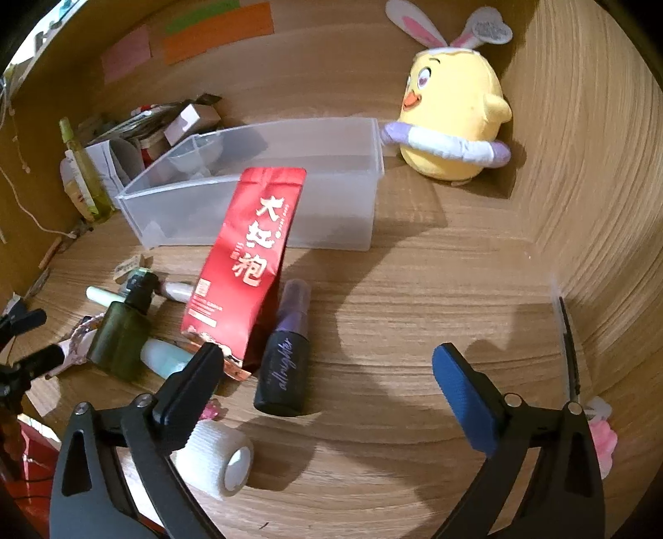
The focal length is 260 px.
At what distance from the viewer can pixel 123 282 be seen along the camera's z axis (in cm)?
21.6

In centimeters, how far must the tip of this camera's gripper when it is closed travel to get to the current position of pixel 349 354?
3.2

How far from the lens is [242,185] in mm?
165

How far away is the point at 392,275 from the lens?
196mm

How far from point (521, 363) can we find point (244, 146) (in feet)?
1.25

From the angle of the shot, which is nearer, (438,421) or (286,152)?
(438,421)

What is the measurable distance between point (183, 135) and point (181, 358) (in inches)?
13.95

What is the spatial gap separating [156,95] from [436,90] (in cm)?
47.8

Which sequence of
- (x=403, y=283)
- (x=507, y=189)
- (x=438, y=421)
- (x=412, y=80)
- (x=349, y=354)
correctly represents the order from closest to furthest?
(x=438, y=421)
(x=349, y=354)
(x=403, y=283)
(x=412, y=80)
(x=507, y=189)

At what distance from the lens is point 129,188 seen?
20.2 cm

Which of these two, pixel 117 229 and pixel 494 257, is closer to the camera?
pixel 494 257

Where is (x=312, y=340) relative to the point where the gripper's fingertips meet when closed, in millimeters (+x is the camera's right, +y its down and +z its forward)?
(-11, 6, 35)

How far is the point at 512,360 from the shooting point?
13.6cm

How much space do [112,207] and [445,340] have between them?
1.778ft

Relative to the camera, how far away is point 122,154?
26.9cm

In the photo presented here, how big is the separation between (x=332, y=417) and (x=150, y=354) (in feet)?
0.43

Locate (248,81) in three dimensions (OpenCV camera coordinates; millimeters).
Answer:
(-127, -316, 314)

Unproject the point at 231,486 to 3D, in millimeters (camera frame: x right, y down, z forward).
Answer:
(-47, 103, 87)

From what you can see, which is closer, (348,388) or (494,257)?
(348,388)

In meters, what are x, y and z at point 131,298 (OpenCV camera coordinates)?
(-0.154, 0.018, 0.159)

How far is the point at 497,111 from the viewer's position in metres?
0.15

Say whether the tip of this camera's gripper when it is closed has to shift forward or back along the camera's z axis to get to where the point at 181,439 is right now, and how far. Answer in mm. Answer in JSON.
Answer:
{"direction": "back", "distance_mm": 69}

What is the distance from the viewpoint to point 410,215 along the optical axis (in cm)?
24.7

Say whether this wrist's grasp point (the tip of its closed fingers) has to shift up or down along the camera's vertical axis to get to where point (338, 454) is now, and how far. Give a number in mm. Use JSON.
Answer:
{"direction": "down", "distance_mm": 60}

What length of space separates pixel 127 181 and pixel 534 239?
56.1 centimetres

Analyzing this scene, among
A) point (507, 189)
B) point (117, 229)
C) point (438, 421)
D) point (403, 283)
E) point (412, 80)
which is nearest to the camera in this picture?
point (438, 421)

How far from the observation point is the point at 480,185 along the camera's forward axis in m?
0.29
